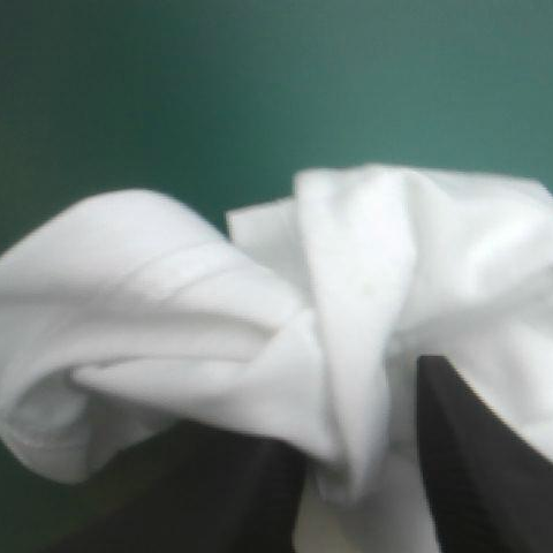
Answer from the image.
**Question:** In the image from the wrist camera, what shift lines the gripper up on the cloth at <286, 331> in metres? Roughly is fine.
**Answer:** left: 0.02 metres and up: 0.02 metres

